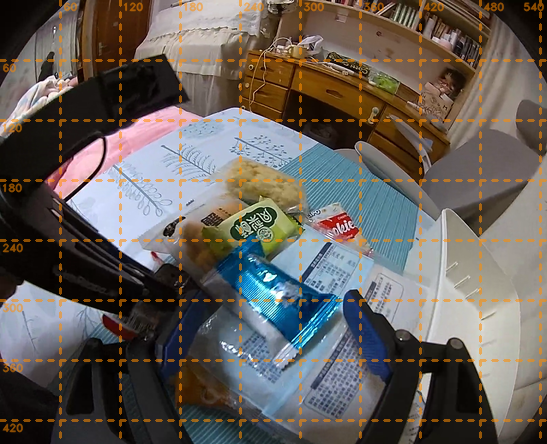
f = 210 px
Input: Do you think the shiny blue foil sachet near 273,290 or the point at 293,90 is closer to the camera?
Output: the shiny blue foil sachet near 273,290
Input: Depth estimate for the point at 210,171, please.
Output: 28.3 centimeters
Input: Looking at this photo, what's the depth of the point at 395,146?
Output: 79.9 centimeters
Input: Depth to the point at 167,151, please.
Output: 29.1 centimeters
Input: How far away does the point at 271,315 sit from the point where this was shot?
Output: 12.1 centimeters
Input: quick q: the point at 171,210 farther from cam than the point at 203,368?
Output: yes
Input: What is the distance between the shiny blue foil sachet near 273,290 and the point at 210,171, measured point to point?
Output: 22.0 centimeters
